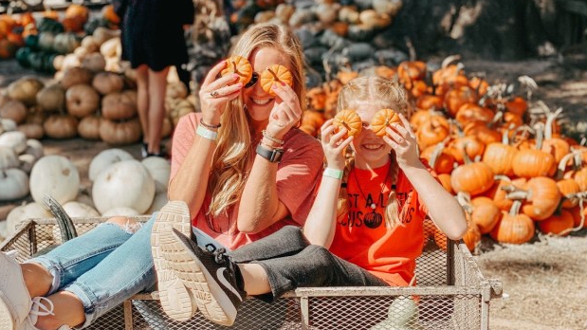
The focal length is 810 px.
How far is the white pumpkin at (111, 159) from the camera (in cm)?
613.7
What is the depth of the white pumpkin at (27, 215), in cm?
530.9
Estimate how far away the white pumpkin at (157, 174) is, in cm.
598.0
